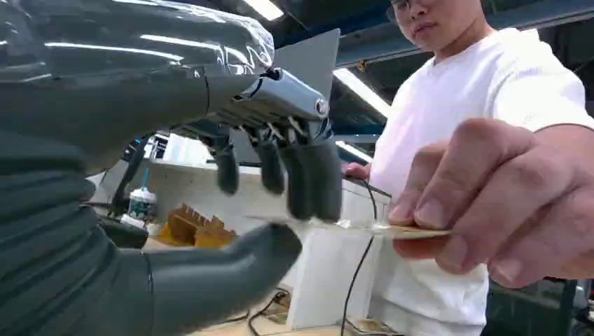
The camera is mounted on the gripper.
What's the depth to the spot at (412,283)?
Approximately 58.1 cm.
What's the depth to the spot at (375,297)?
Approximately 62.1 cm.
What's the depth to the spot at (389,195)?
Approximately 63.5 cm.
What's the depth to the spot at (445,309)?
Approximately 54.7 cm.
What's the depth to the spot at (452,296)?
Approximately 54.6 cm.
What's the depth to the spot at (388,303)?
Approximately 60.5 cm.
